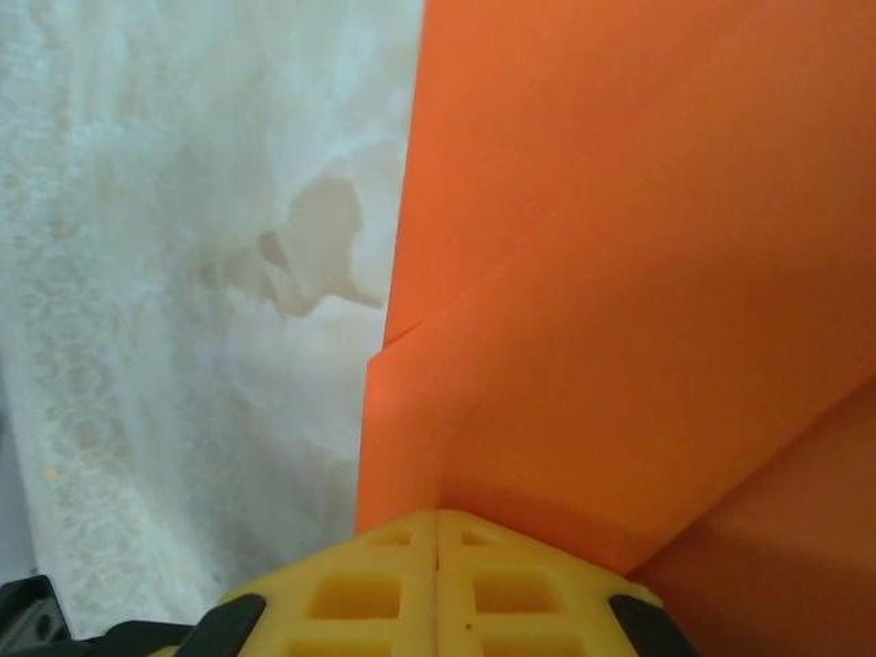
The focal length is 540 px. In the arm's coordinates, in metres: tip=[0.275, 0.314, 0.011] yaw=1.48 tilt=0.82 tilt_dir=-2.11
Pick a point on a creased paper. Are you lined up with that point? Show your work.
Creased paper: pixel (602, 274)
Going straight down, the gripper lands at: (449, 533)
Offset right in the picture ≈ 0.029 m
Offset up in the picture ≈ 0.046 m
Picture right, in the arm's axes = (cos(yaw), sin(yaw)) = (cos(1.48), sin(1.48)) = (0.091, 0.996)
Picture up, in the arm's axes = (-sin(yaw), cos(yaw)) = (-0.996, 0.091)
Move = offset right * picture right + offset up * picture up = 0.029 * (0.091, 0.996) + 0.046 * (-0.996, 0.091) = (-0.043, 0.033) m
New position = tip + move = (0.275, 0.314) + (-0.043, 0.033) = (0.232, 0.347) m
Distance to move = sqrt((-0.043)^2 + 0.033^2) = 0.054 m
Lined up (within 0.02 m)? 0.054 >= 0.02, so no
